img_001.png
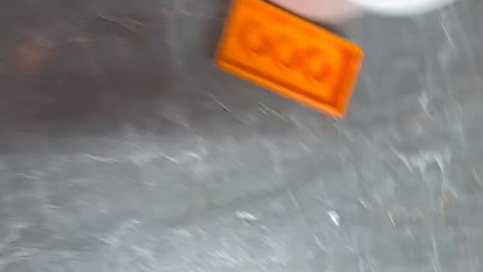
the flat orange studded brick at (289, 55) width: 3.4 cm
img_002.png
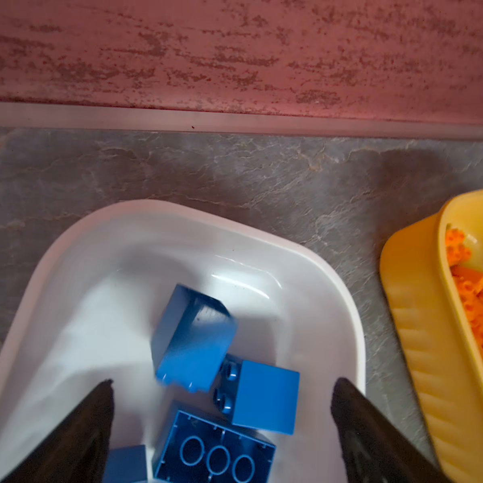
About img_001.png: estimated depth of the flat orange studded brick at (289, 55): 18.9 cm
